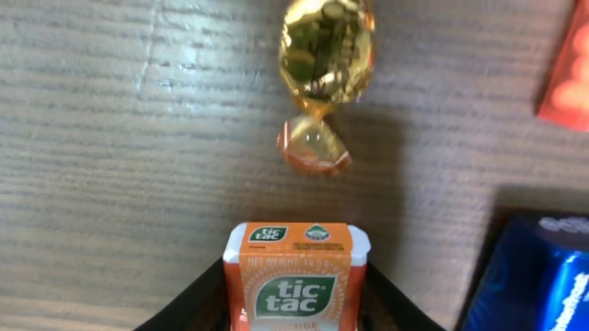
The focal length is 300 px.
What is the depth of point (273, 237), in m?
0.078
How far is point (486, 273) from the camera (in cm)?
9.1
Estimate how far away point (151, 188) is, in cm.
8.3
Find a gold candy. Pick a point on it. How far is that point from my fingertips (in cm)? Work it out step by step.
Where the fingertips would meet: at (288, 276), depth ≈ 9.6 cm
Gold candy: at (326, 40), depth ≈ 6.4 cm
Forward = object depth - fingertip depth = 6.4 - 9.6 = -3.2 cm
Right of the fingertips ≈ 0.8 cm
Down from the fingertips ≈ -6.3 cm
Straight-line distance = sqrt(forward^2 + right^2 + down^2) = sqrt((-3.2)^2 + 0.8^2 + (-6.3)^2) = 7.1 cm
